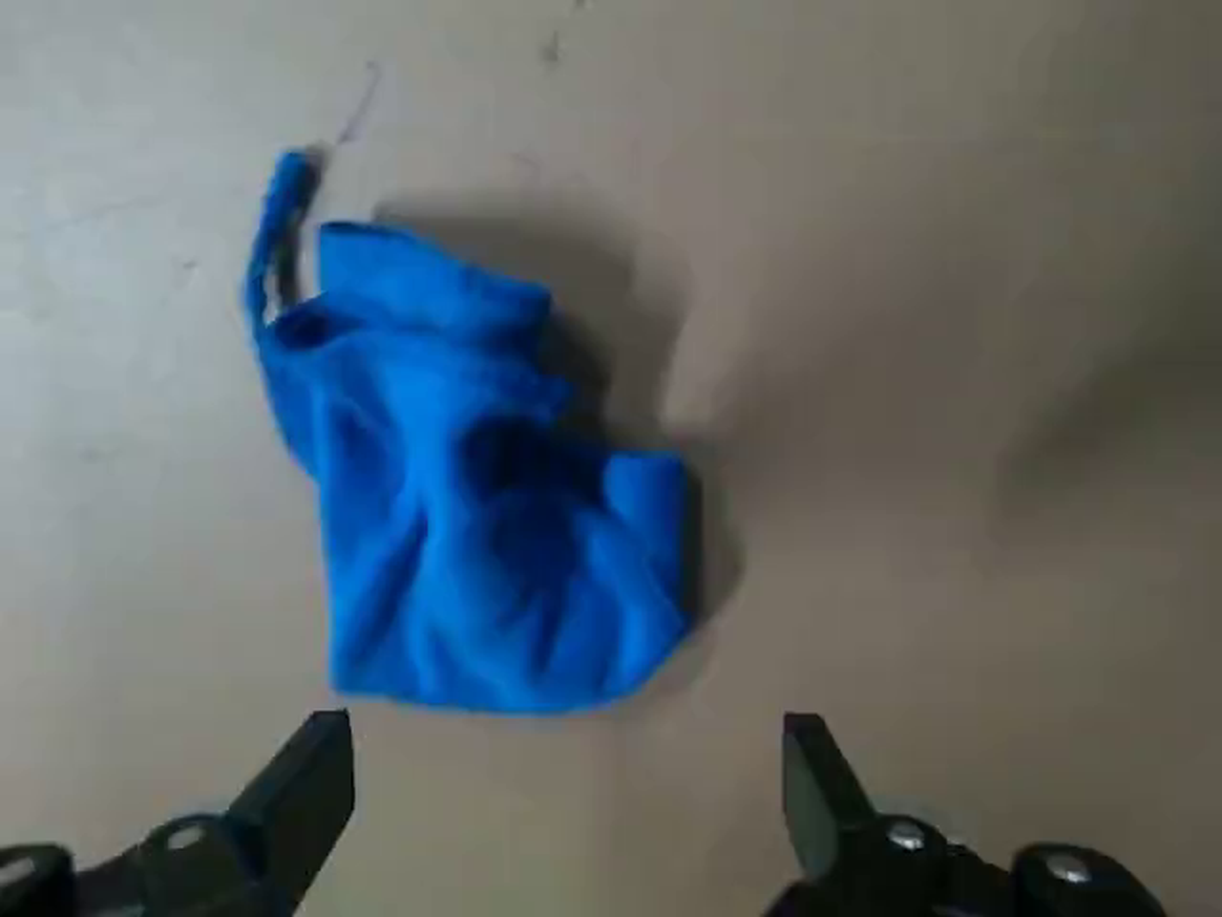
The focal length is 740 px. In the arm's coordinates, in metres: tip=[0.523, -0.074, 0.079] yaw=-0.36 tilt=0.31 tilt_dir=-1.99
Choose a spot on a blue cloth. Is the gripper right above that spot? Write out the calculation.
Blue cloth: pixel (478, 516)
Where the gripper would land: (586, 583)
Error right in the image ≈ -0.023 m
Error up in the image ≈ 0.031 m
Image right, in the arm's axes = (cos(yaw), sin(yaw)) = (cos(-0.36), sin(-0.36)) = (0.936, -0.352)
Image up, in the arm's axes = (-sin(yaw), cos(yaw)) = (0.352, 0.936)
Move = error right × image right + error up × image up = -0.023 × (0.936, -0.352) + 0.031 × (0.352, 0.936) = (-0.011, 0.037) m
Goal = tip + move = (0.523, -0.074) + (-0.011, 0.037) = (0.512, -0.037) m
Distance to move = √((-0.011)² + 0.037²) = 0.039 m
Lined up (within 0.02 m)? 0.039 ≥ 0.02, so no
